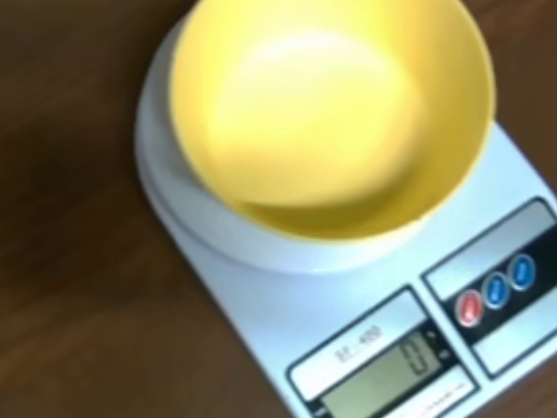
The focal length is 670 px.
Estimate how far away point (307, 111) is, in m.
0.29
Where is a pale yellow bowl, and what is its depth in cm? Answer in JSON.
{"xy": [333, 90], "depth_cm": 28.9}
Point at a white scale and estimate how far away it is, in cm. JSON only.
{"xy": [547, 325], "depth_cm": 29.2}
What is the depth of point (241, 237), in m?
0.26
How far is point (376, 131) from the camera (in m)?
0.29
